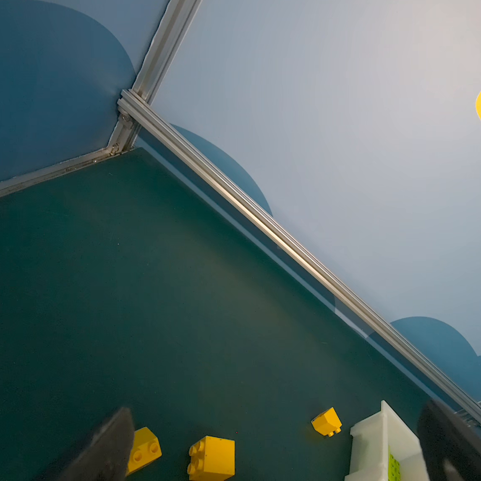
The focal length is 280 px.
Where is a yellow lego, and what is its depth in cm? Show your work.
Pixel: (212, 450)
Edges: (191, 458), (234, 459)
Size in pixels = sqrt((234 - 191)**2 + (459 - 458)**2) = 43 px
Real size ~ 4.6 cm
Distance = focal length * real size / size in pixels = 280 * 4.6 / 43 = 30.0 cm
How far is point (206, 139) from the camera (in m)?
0.594
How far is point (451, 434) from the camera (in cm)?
7.6
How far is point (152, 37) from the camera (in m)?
0.503
